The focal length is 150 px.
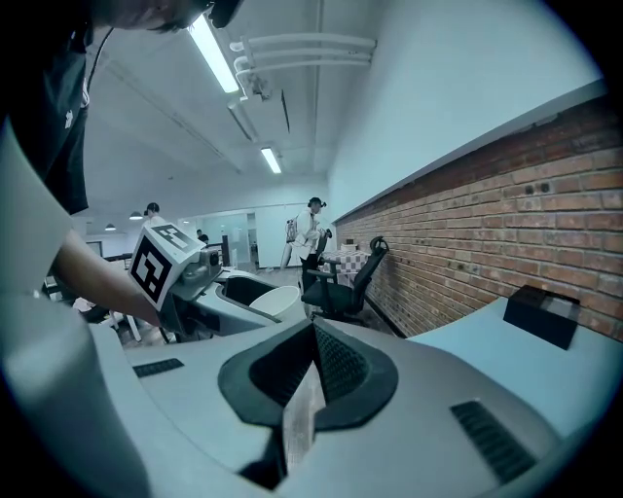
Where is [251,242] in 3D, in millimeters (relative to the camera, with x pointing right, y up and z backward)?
(-2167, 171, -4869)

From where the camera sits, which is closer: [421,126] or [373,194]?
[421,126]

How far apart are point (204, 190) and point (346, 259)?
5.293m

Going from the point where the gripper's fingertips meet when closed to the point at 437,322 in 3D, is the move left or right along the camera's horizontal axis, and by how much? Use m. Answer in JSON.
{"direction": "right", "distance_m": 0.848}

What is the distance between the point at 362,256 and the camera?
1928 mm

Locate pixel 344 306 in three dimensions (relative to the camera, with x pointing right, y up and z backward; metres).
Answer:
(0.280, -0.553, -1.299)

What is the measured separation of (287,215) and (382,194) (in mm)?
3751

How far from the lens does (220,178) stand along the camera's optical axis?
4.269 meters

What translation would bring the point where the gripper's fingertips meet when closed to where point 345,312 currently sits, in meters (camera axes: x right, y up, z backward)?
(0.304, -0.572, -1.218)

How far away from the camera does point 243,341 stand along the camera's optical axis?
64 millimetres

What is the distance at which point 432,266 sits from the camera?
0.848 meters

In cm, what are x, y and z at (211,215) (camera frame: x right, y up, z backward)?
(-358.1, 112.7, -448.2)

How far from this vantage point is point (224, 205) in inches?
175.91

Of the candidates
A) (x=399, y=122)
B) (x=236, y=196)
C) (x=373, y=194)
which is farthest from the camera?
(x=236, y=196)

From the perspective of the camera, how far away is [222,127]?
2118mm

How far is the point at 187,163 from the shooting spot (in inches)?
120.63

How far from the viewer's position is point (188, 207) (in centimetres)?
429.0

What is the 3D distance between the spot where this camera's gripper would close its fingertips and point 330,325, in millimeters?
21

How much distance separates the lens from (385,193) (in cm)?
128.5

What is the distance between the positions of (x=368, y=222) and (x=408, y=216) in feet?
2.948

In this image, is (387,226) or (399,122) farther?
(387,226)

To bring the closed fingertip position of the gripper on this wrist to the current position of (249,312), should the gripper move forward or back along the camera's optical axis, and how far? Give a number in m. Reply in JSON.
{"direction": "forward", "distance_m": 0.027}

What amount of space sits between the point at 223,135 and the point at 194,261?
3683 mm

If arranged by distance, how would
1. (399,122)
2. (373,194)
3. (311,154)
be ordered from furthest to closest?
(311,154) > (373,194) > (399,122)

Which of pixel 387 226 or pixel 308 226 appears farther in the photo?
pixel 308 226

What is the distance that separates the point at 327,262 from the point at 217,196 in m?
4.713

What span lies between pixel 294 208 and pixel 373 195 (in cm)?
355.4
